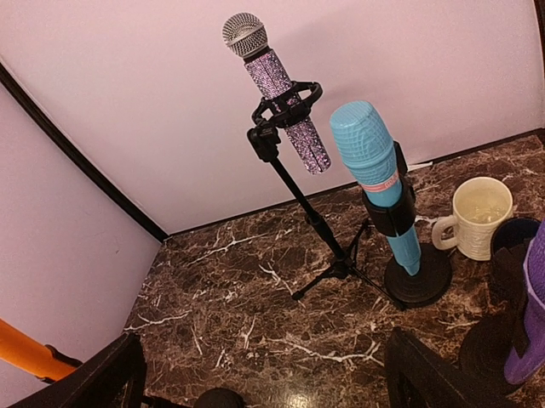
camera depth of point 157,82	57.0 cm
front-most of point 345,209, point 166,200	point 345,209
deeper of point 475,295 and point 468,98	point 468,98
